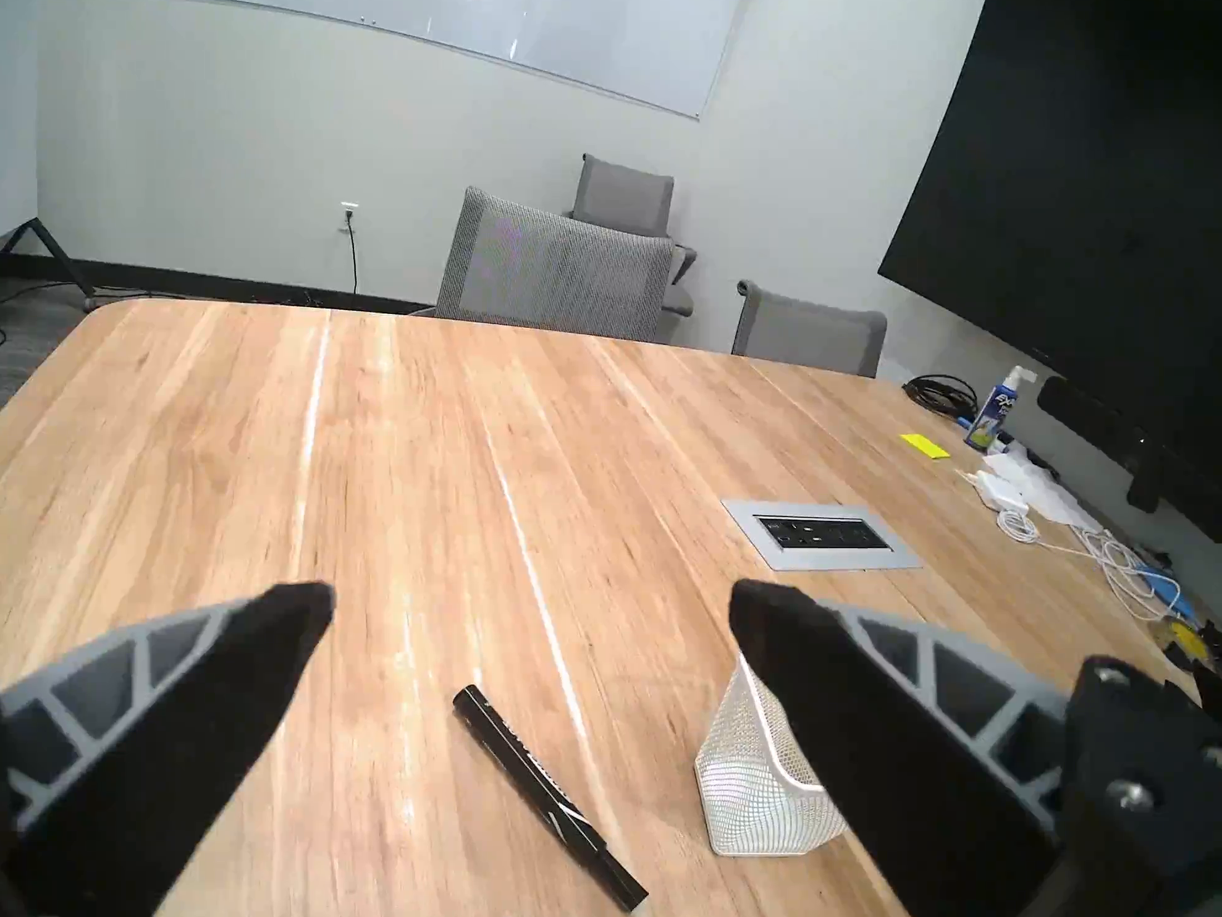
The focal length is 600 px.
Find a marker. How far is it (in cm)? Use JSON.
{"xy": [538, 786], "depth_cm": 34.7}
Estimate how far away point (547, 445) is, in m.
0.72
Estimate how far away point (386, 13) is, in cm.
212.1
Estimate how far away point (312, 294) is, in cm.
262.0
